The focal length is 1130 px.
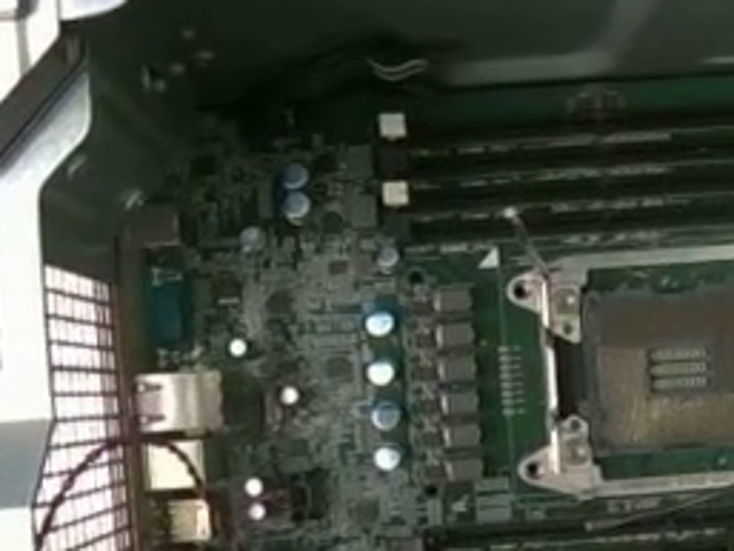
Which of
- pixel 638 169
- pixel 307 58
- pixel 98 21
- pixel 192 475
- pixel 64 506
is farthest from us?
pixel 638 169

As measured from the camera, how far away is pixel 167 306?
1.148 feet

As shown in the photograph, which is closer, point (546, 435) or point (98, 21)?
point (98, 21)

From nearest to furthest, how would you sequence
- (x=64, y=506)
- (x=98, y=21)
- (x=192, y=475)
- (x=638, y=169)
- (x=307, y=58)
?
1. (x=98, y=21)
2. (x=64, y=506)
3. (x=192, y=475)
4. (x=307, y=58)
5. (x=638, y=169)

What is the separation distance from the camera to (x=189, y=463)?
29.5 cm

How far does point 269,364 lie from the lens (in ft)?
1.161

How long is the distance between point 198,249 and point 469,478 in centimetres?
11.0

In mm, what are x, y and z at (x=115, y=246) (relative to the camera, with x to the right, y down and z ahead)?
(-70, -7, 326)

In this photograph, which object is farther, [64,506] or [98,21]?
[64,506]

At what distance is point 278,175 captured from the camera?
0.358 meters

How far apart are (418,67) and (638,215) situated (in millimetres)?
82

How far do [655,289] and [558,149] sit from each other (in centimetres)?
5.3

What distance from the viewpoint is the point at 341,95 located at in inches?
13.99

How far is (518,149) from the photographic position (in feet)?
1.156

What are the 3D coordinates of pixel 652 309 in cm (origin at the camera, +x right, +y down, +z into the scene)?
(8.9, 1.1, 34.5)

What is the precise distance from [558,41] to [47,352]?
0.170 meters

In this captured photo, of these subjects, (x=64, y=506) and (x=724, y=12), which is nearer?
(x=64, y=506)

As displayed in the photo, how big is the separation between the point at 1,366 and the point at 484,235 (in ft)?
0.556

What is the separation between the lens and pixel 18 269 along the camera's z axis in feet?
0.737

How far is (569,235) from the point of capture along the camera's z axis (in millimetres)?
351

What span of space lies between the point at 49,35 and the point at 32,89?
0.012 m

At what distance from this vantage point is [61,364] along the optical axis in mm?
274

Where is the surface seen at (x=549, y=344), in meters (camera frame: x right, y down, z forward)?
(0.057, 0.021, 0.343)
